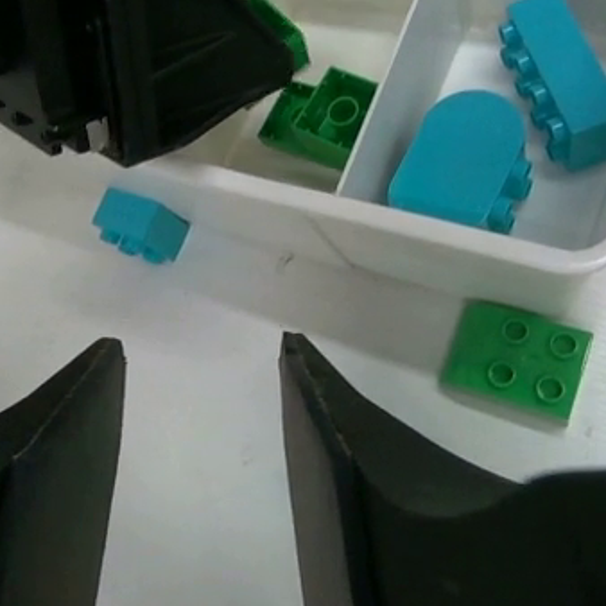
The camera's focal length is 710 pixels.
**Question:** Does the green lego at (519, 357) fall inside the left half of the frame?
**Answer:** no

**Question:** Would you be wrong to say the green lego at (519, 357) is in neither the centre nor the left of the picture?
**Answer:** no

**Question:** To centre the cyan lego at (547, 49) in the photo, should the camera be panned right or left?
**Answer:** right

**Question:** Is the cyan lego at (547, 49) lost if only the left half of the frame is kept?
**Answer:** yes

